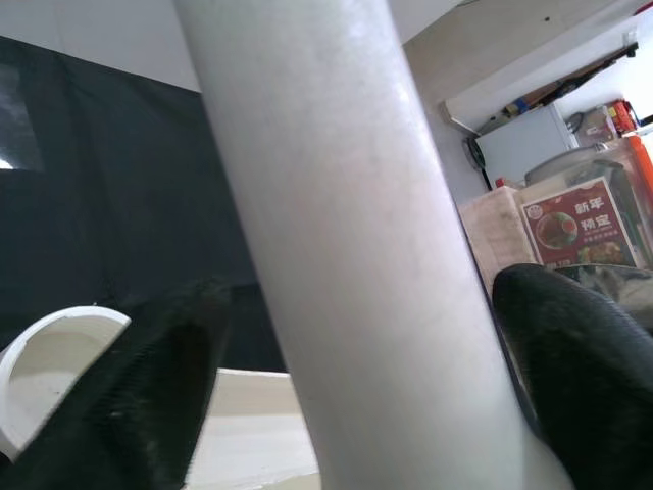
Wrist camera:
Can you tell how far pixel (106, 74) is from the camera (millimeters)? approximately 245 mm
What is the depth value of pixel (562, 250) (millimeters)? approximately 921 mm
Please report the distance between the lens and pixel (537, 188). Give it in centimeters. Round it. approximately 97 cm
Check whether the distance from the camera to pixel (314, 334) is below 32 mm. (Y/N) N
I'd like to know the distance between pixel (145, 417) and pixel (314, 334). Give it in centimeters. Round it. approximately 3 cm
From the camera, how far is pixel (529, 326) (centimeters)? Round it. approximately 8 cm
